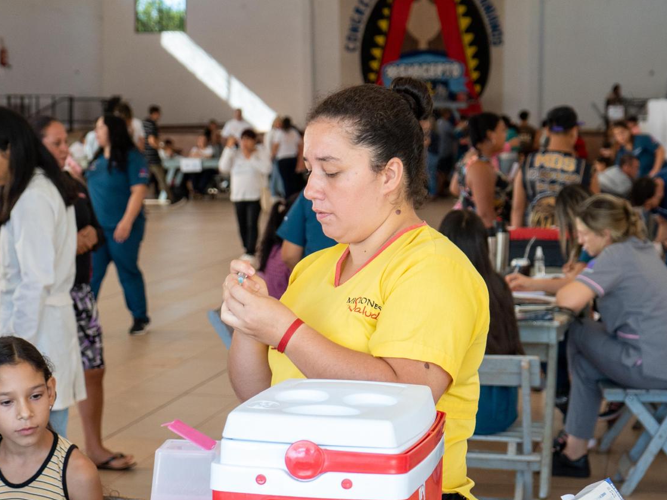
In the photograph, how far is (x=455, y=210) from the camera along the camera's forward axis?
3758 mm

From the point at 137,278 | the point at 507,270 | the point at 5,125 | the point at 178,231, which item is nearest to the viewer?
the point at 5,125

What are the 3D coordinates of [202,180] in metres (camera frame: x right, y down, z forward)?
(-2.64, -1.40, 18.19)

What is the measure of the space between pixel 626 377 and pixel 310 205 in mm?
1513

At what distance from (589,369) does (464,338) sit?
9.00 ft

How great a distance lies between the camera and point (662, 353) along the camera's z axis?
374cm

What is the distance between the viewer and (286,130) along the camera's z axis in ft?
51.0

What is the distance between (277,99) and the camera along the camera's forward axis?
69.4 ft

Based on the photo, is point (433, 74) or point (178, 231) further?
point (433, 74)

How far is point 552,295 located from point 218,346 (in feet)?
9.23

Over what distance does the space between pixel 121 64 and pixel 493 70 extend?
352 inches

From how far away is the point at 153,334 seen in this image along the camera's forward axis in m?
6.78

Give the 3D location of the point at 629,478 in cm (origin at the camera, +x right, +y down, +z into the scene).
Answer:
(124, 96, 380)

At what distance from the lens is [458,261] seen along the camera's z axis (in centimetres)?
151

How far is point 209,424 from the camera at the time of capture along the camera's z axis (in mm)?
4648

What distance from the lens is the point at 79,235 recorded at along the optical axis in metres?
3.57

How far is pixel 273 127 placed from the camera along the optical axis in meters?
16.7

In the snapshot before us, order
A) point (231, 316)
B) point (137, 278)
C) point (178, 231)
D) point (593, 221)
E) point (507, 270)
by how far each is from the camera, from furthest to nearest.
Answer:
1. point (178, 231)
2. point (137, 278)
3. point (507, 270)
4. point (593, 221)
5. point (231, 316)

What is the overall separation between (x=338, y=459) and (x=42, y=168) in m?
2.28

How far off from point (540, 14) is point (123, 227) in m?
15.7

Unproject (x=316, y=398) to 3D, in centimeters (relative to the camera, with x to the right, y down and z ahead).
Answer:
(-2, 20, 123)

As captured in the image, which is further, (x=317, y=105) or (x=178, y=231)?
(x=178, y=231)
